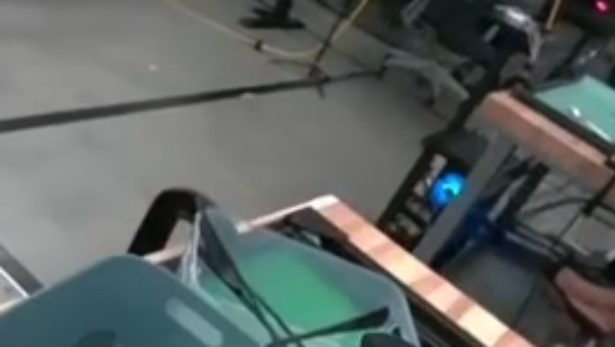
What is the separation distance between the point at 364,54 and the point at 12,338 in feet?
15.761

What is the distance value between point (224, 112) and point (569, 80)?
141.0cm

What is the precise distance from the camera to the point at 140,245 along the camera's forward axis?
29.29 inches

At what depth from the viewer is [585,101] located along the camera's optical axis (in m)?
2.496

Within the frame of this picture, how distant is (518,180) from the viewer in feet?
9.406

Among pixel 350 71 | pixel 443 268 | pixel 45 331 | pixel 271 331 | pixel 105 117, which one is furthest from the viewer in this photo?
pixel 350 71

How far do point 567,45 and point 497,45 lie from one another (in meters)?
0.358

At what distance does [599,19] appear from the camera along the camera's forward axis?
14.651 feet

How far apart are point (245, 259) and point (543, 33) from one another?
408.7 cm

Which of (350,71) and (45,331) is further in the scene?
(350,71)

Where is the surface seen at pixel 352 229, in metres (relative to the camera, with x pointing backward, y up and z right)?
(-0.932, -0.069, 0.050)

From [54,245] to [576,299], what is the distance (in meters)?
1.660

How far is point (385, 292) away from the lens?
0.675m

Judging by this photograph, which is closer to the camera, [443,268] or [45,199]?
[45,199]

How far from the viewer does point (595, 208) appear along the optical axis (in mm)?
1994

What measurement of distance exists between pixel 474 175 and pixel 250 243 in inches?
66.87

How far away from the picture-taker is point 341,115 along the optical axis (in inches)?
161.80

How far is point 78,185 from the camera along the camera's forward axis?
2317 mm

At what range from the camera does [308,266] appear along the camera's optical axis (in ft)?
2.248

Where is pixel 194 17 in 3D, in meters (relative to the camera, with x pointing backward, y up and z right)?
(-4.373, 0.891, -0.664)

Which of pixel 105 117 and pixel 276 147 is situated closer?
pixel 105 117

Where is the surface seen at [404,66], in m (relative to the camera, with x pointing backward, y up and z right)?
(-5.057, 0.668, 0.579)

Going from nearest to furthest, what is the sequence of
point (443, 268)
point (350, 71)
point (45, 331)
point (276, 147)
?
point (45, 331) → point (443, 268) → point (276, 147) → point (350, 71)
